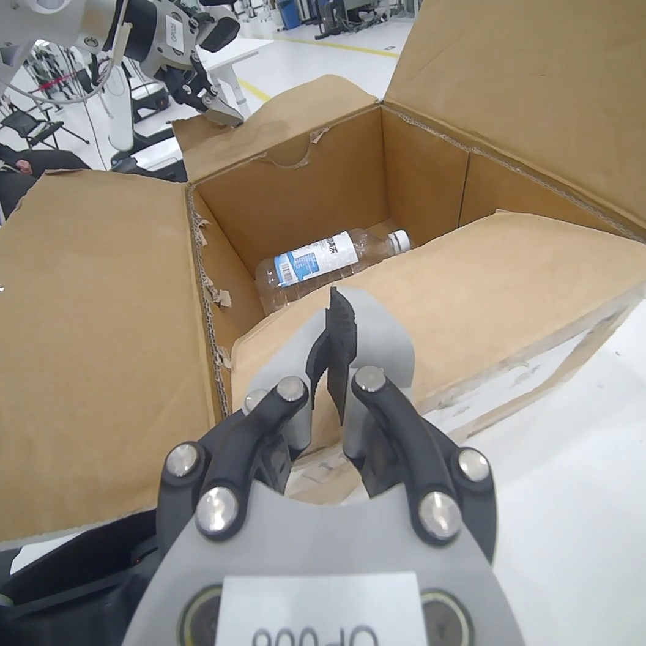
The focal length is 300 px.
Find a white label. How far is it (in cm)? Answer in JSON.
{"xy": [324, 256], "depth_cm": 33.4}
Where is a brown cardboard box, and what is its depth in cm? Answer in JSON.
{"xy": [112, 328], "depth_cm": 14.9}
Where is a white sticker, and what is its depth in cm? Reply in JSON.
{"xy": [174, 32], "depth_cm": 27.7}
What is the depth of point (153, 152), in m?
1.802
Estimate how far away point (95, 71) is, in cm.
148.2
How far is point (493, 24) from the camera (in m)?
0.194
